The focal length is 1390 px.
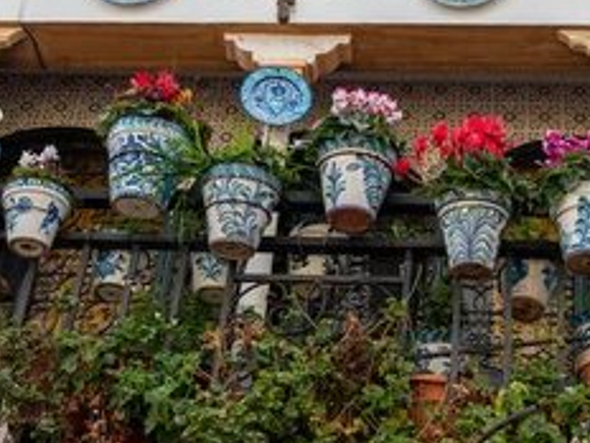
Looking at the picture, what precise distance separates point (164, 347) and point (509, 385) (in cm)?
143

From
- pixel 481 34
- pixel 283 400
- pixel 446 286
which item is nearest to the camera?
pixel 283 400

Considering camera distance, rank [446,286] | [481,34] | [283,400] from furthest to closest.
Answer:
[481,34]
[446,286]
[283,400]

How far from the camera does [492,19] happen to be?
28.5 feet

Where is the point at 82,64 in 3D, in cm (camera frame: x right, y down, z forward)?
(-143, -106, 958)

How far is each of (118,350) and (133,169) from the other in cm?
87

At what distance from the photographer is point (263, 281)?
5.87m

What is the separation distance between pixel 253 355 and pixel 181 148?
1.08m

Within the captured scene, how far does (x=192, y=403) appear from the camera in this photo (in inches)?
207

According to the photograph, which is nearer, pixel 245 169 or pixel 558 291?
pixel 245 169

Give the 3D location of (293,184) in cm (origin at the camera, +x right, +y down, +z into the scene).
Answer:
(0, -16, 622)

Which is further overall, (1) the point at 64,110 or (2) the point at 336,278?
(1) the point at 64,110

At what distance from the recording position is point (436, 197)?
19.2ft

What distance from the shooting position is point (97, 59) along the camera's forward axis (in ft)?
31.1

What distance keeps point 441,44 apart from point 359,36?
0.54 m

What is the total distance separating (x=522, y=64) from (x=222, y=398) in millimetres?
4470

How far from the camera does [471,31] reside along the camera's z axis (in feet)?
28.7

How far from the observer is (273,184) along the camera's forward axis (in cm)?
597

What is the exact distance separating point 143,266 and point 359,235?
2477 mm

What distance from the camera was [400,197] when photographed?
612cm

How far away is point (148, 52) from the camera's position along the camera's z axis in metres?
9.33

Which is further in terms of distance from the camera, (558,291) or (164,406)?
(558,291)

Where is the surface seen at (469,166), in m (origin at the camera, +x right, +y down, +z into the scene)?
(0.73, -0.23, 5.80)
